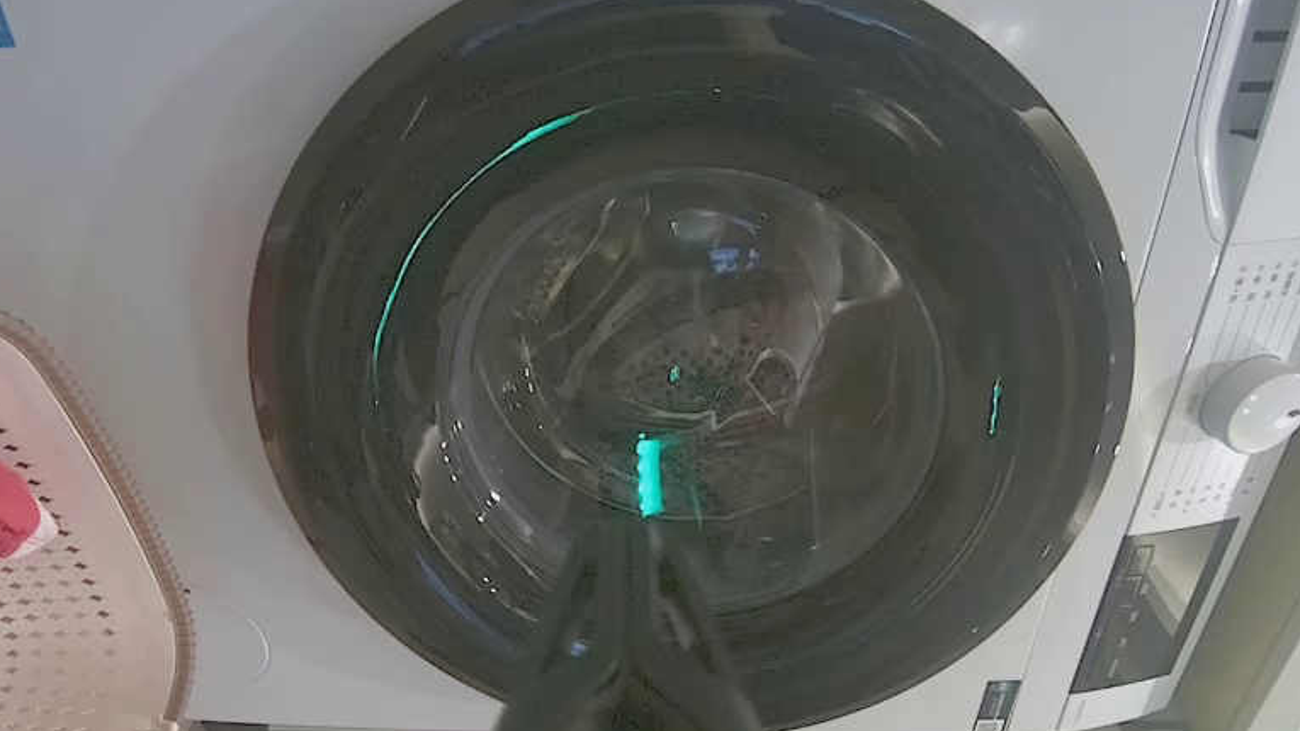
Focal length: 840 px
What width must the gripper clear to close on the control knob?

2.2 in

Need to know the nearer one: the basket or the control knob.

the control knob

